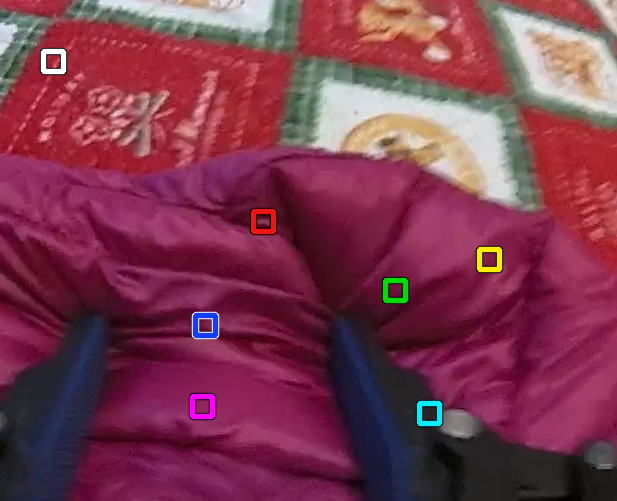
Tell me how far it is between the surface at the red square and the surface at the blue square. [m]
0.03 metres

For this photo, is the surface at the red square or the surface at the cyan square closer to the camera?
the surface at the cyan square

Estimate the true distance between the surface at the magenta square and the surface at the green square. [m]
0.05 metres

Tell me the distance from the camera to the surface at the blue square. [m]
0.11 metres

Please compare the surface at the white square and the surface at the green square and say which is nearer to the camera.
the surface at the green square

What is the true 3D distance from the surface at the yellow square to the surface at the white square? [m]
0.16 metres

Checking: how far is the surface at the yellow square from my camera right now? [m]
0.12 metres

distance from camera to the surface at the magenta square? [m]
0.10 metres

